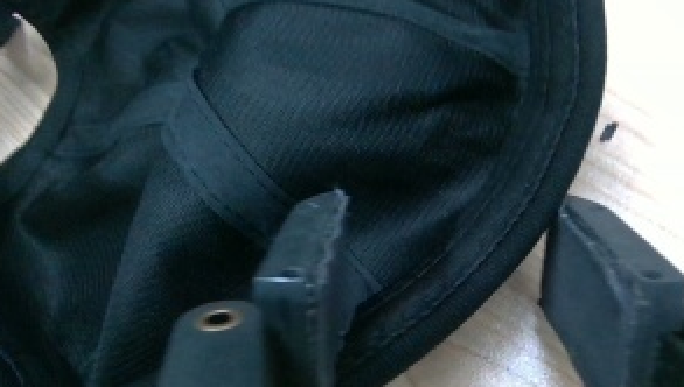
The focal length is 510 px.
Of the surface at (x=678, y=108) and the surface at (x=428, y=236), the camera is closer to the surface at (x=428, y=236).
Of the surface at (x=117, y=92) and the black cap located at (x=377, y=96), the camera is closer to the black cap located at (x=377, y=96).
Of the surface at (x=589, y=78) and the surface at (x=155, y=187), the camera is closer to the surface at (x=589, y=78).
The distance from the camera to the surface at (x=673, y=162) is 11.8cm.
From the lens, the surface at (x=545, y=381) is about 10.6cm away.
